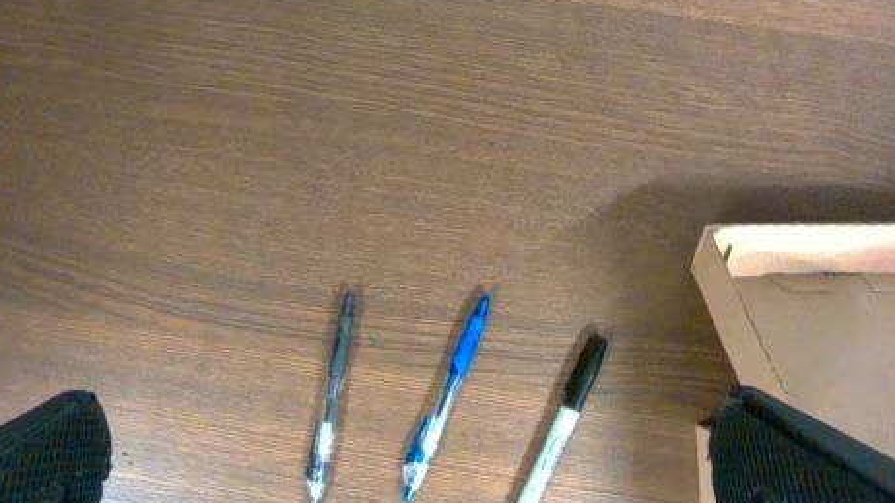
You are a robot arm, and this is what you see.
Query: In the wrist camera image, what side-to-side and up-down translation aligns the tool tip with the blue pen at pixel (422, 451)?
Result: Right by 0.1 inches, then down by 10.2 inches.
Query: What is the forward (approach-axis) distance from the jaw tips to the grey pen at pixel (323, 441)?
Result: 9.2 inches.
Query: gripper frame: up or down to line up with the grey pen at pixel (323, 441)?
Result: Down.
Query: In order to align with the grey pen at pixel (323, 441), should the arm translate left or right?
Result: Left.
